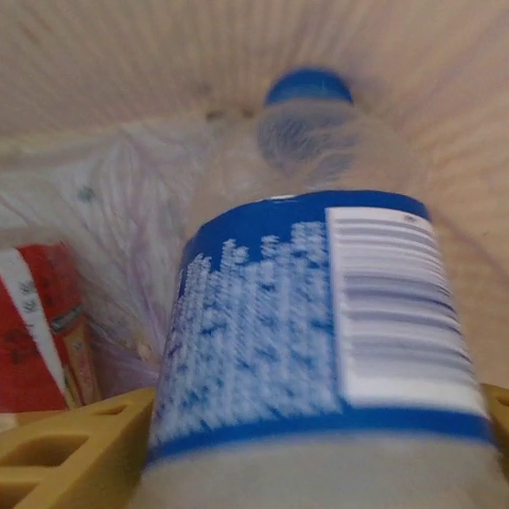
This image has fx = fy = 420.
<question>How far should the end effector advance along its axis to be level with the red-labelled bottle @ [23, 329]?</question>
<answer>Still 3.5 centimeters.</answer>
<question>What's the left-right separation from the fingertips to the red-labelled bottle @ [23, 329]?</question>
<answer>8.9 centimeters to the left, more or less.</answer>
